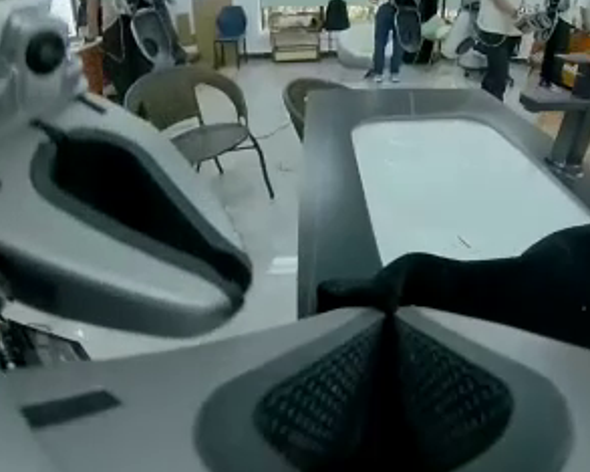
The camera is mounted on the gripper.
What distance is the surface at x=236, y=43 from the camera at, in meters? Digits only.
3.88
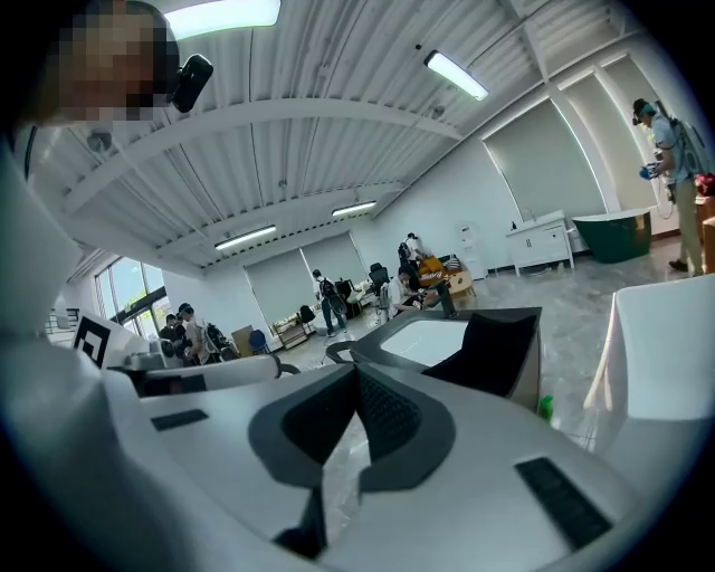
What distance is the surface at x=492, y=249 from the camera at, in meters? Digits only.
2.90
